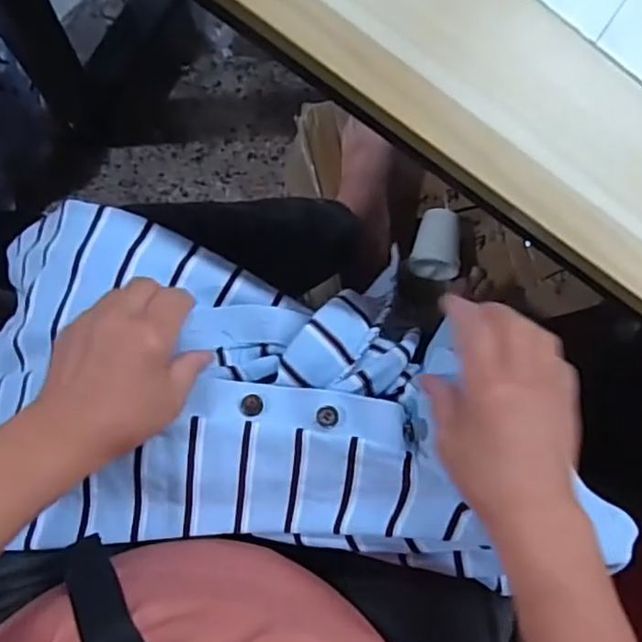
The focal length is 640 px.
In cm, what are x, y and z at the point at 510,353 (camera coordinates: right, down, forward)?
(10.3, 1.8, 35.1)

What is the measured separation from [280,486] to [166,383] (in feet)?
0.332

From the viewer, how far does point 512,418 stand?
32.1cm

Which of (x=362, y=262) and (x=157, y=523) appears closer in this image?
(x=157, y=523)

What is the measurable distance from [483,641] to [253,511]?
0.174m

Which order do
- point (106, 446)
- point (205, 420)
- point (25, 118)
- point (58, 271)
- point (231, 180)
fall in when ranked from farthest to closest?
point (231, 180)
point (25, 118)
point (58, 271)
point (205, 420)
point (106, 446)

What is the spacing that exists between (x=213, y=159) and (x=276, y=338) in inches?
26.04

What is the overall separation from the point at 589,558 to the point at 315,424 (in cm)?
16.6

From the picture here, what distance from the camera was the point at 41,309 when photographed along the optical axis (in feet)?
1.416

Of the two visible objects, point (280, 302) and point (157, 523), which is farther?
point (280, 302)

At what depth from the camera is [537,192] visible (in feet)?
1.144

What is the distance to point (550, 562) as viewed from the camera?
1.016 feet

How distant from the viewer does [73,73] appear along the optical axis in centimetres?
79.6

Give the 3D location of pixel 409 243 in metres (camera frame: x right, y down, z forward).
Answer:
(0.108, -0.093, 0.795)

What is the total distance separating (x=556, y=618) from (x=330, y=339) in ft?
0.676

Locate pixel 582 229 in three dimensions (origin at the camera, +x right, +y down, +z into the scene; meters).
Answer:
(0.140, -0.049, 0.352)

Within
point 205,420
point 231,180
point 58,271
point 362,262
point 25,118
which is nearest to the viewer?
point 205,420

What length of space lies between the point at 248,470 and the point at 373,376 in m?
0.100

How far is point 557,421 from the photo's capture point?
344 millimetres

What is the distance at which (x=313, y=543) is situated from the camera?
40.3 cm

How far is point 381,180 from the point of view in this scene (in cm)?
72.7

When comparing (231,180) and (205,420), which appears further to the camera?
(231,180)

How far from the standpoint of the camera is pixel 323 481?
15.52 inches
